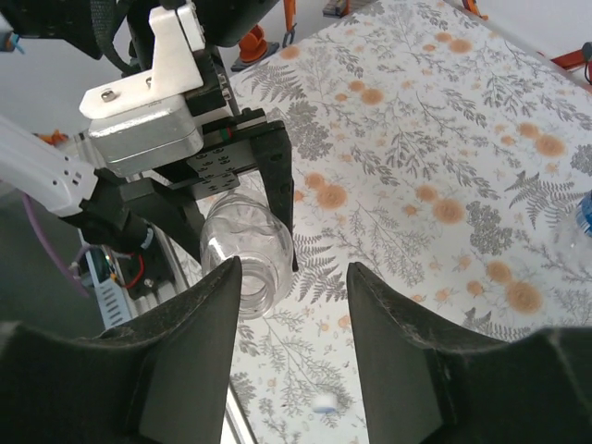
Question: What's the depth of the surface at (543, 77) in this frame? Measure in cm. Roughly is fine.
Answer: Its depth is about 62 cm.

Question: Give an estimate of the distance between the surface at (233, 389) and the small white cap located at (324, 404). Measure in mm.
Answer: 116 mm

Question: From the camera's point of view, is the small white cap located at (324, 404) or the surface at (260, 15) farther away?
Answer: The small white cap located at (324, 404), it's more distant.

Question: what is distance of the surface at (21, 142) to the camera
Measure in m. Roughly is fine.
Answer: The depth is 0.39 m.

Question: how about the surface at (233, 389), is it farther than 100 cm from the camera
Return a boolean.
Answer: False

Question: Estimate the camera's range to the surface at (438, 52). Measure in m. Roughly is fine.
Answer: About 0.69 m.

